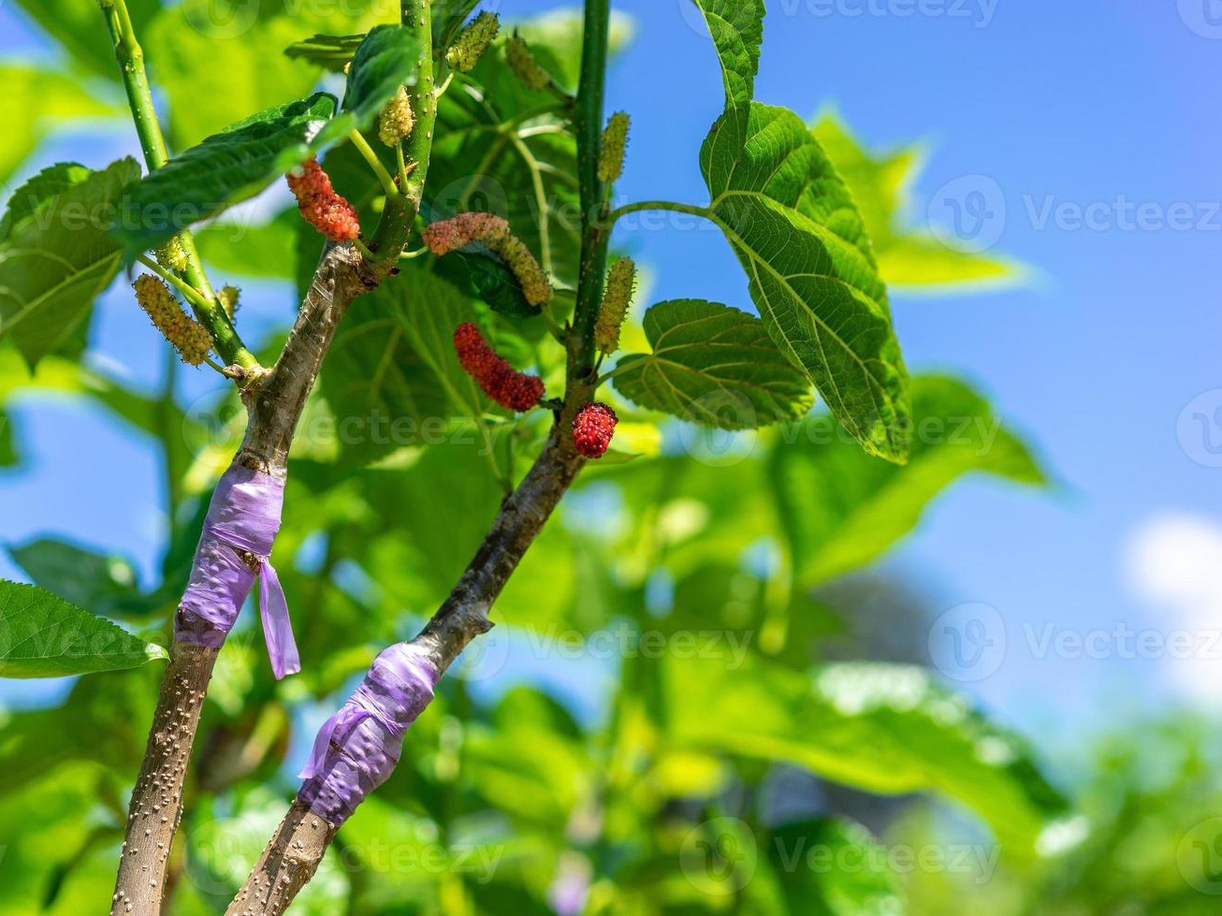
Please estimate how far the red mulberry fruit at (495, 371) lies from the yellow-green mulberry fruit at (171, 318). Reply in plain English.

It comes to 3.6 in.

Find the distance between the purple grafting tape at (235, 576) and the camera. Reply in plain English.

About 15.1 in from the camera.

How far is pixel (437, 299) located from the purple grafting tape at (235, 576)? Reply in plain English.

It's about 5.1 in.

What's the camera's distance to the red mulberry fruit at (495, 371)? Reply in plain English.

Maybe 16.9 in.

Under 37 in from the camera, pixel (437, 299)?

Yes

Let me know the depth of the yellow-green mulberry fruit at (171, 318). Reply in plain English.

14.9 in.

Is the camera closer to pixel (769, 122) than to pixel (422, 314)?

Yes

